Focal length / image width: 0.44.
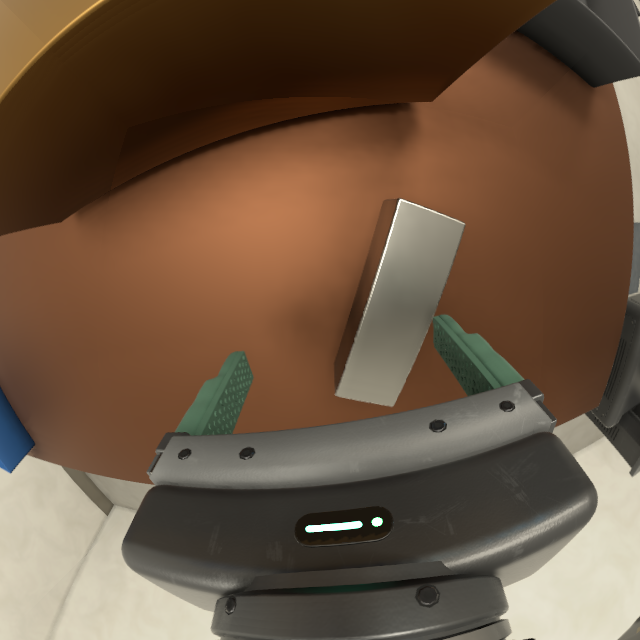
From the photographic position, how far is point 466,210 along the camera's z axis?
20.4 cm

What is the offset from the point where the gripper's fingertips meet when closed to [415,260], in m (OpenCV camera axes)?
(0.050, -0.055, 0.010)

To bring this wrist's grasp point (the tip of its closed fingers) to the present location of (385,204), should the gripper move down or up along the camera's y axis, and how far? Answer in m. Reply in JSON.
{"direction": "up", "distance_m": 0.101}

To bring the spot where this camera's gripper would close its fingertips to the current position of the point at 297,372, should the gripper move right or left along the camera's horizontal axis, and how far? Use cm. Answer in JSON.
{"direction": "left", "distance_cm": 3.3}

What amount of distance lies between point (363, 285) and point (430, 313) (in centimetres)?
5.3

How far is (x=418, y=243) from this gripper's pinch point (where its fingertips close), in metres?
0.083

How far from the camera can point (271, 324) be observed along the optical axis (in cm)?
24.6

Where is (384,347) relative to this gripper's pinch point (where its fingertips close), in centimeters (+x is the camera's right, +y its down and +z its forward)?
(3.4, 0.3, 3.4)

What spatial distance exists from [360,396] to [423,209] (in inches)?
5.61

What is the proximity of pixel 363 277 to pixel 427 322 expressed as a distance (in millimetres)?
60

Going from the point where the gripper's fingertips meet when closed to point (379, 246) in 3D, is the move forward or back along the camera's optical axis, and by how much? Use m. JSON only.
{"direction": "forward", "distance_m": 0.020}

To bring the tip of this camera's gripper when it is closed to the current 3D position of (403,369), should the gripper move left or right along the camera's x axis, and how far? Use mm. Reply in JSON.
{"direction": "right", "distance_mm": 50}

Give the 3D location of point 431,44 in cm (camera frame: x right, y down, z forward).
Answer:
(4.9, -12.1, 7.5)

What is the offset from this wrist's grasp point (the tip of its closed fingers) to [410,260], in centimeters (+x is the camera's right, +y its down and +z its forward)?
(4.6, -5.5, 1.0)

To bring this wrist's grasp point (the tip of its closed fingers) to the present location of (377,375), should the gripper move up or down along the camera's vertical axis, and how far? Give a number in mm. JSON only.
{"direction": "down", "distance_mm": 24}

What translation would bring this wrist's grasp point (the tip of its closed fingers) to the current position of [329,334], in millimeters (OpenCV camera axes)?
(-3, -4, 86)

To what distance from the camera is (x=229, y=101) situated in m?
0.112

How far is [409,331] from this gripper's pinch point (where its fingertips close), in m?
0.059

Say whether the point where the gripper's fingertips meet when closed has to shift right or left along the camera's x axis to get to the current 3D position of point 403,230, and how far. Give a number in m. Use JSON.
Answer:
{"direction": "right", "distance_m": 0.040}

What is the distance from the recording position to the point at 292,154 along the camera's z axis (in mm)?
193
